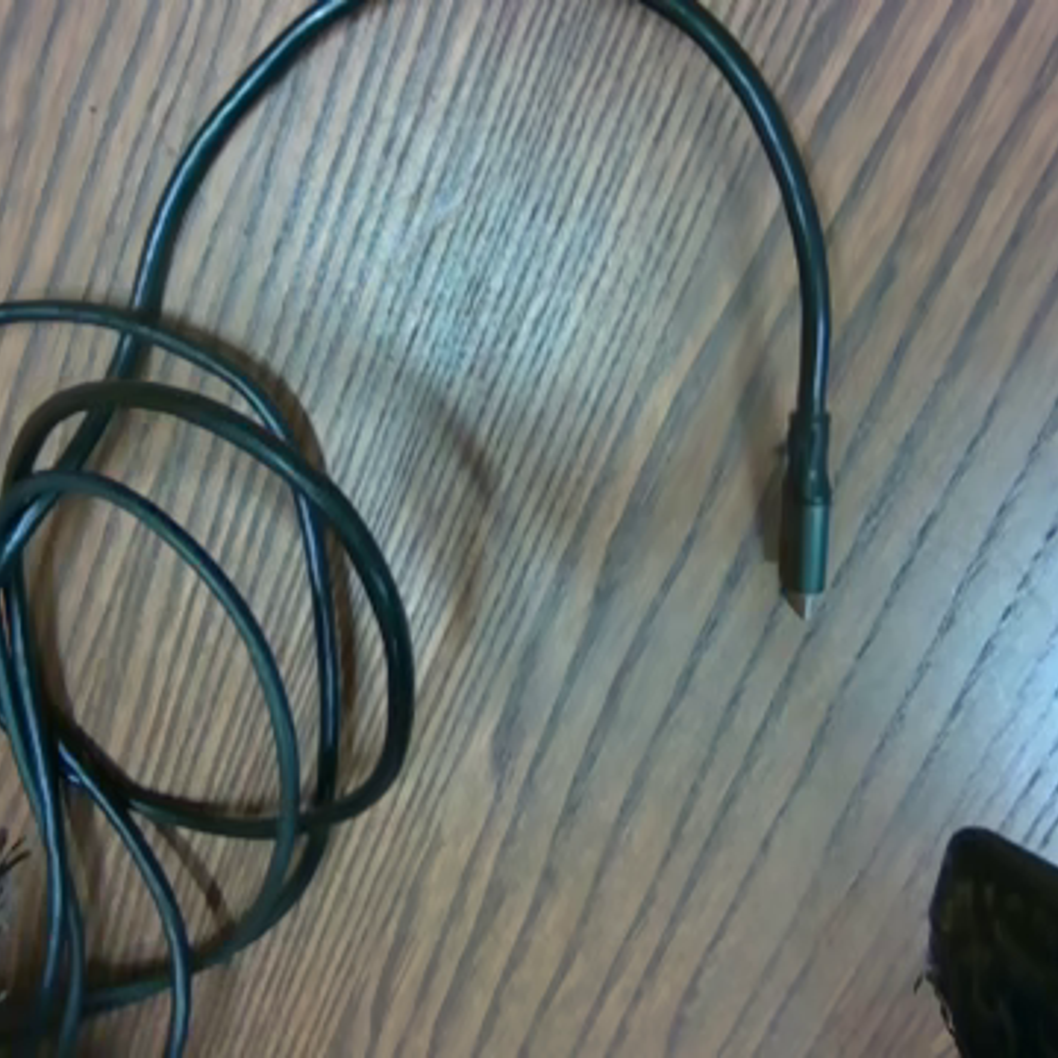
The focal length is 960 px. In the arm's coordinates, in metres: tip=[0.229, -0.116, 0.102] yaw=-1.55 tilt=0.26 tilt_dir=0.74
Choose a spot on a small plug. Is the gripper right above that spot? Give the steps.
Small plug: pixel (806, 454)
Spot straight below the gripper: (567, 566)
Error right in the picture ≈ 0.046 m
Error up in the picture ≈ 0.027 m
Picture right, in the arm's axes = (cos(yaw), sin(yaw)) = (cos(-1.55), sin(-1.55)) = (0.021, -1.000)
Picture up, in the arm's axes = (-sin(yaw), cos(yaw)) = (1.000, 0.021)
Move = error right × picture right + error up × picture up = 0.046 × (0.021, -1.000) + 0.027 × (1.000, 0.021) = (0.028, -0.045) m
Target = tip + move = (0.229, -0.116) + (0.028, -0.045) = (0.257, -0.161) m
Distance to move = √(0.028² + (-0.045)²) = 0.053 m
Lined up (within 0.02 m)? 0.053 ≥ 0.02, so no
